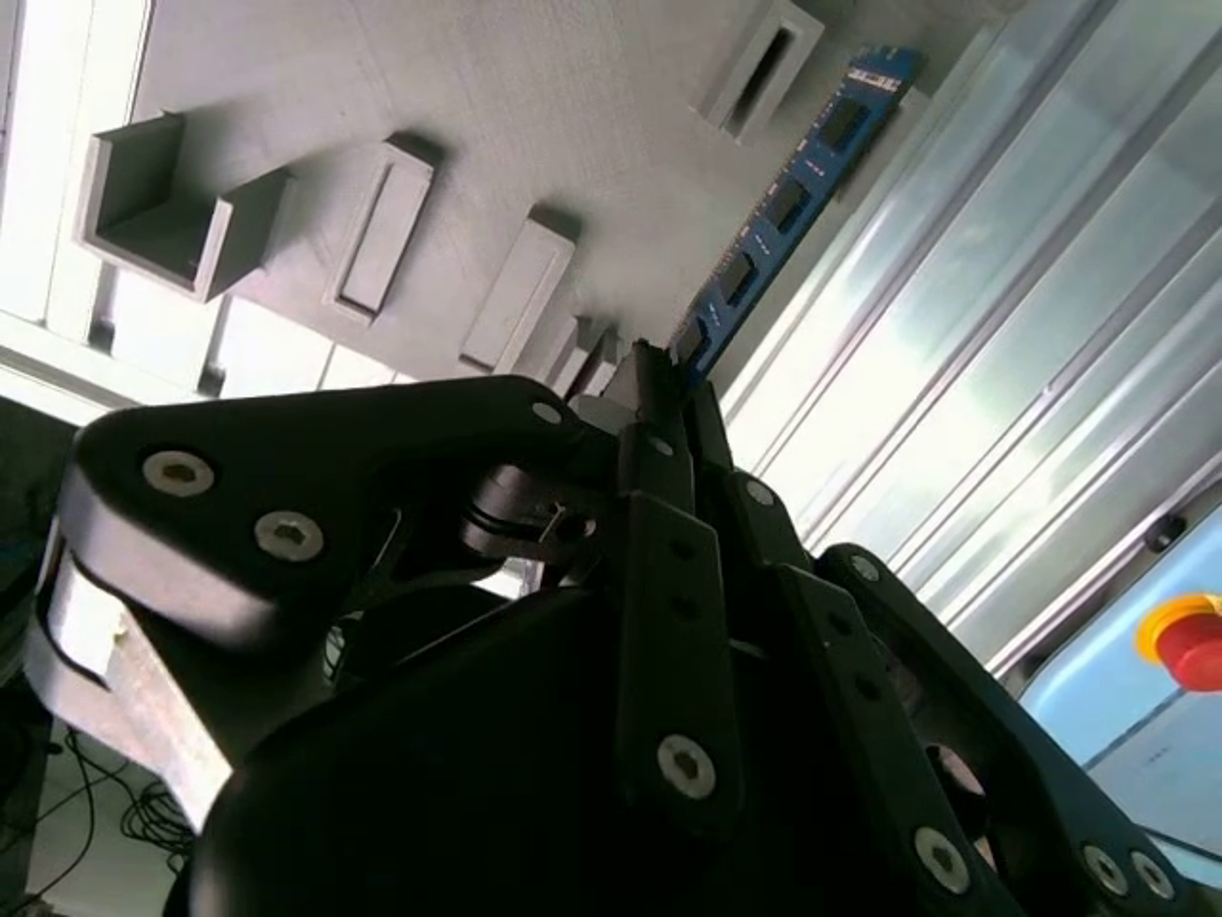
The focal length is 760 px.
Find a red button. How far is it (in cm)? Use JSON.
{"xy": [1190, 644], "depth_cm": 27.6}
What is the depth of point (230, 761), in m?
0.063
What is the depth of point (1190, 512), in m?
0.289
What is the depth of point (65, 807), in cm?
160.6
